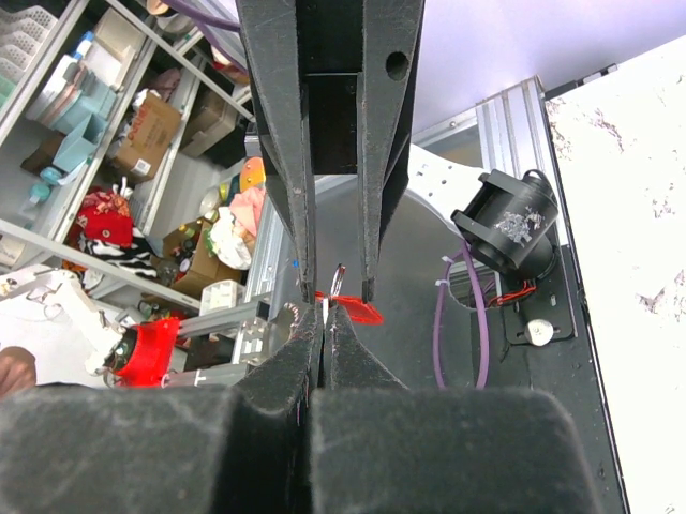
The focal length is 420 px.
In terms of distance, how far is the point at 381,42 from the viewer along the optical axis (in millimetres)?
141

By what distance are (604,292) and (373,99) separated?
40.0 cm

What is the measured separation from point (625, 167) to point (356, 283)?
0.383 m

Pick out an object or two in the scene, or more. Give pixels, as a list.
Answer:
- tag (359, 312)

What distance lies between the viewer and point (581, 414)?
0.403 m

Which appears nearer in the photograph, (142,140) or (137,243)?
(137,243)

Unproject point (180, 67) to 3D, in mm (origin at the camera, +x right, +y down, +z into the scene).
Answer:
(-973, -1127, 2456)

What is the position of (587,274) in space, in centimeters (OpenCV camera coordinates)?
(26.2, 1.7, 45.2)

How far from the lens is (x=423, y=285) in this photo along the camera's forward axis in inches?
22.81

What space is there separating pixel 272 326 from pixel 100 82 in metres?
1.766

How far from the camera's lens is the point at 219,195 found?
8.077ft

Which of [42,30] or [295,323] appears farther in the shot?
[42,30]

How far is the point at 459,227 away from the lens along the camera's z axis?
1.364 feet

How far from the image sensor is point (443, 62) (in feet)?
1.976

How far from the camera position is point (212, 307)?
6.323 feet

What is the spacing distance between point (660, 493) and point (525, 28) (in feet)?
1.756

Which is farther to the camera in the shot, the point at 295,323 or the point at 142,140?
the point at 142,140

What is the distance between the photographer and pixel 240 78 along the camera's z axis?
2.274 m
